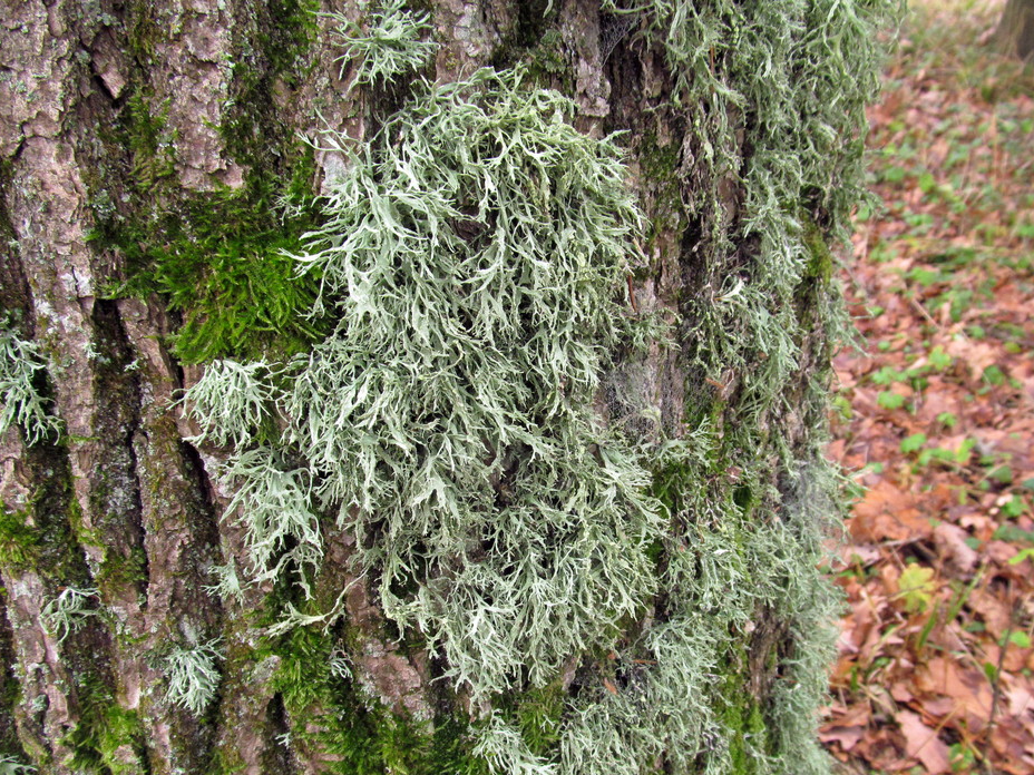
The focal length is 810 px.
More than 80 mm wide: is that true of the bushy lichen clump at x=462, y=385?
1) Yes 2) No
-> 1
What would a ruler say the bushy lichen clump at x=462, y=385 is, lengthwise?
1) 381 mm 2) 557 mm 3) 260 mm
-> 3
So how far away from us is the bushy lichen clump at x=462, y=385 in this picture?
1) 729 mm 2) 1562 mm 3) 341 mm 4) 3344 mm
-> 3
